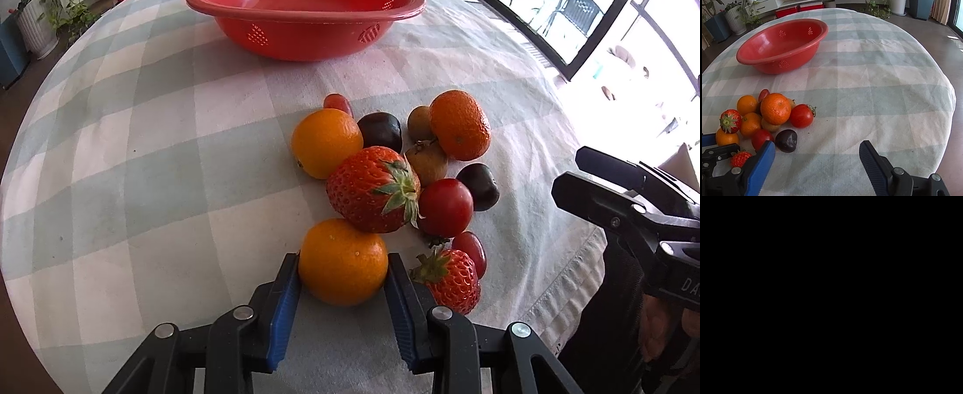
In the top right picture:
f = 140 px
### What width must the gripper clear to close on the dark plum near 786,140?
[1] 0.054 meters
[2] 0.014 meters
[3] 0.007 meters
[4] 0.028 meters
4

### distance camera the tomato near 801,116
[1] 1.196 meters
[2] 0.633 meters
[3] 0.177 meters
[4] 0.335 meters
3

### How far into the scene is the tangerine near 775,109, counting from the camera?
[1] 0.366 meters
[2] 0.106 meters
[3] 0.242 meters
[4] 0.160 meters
4

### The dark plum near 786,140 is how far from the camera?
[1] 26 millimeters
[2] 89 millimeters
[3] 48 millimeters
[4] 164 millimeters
4

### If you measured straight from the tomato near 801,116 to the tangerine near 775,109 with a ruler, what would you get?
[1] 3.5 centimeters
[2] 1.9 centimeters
1

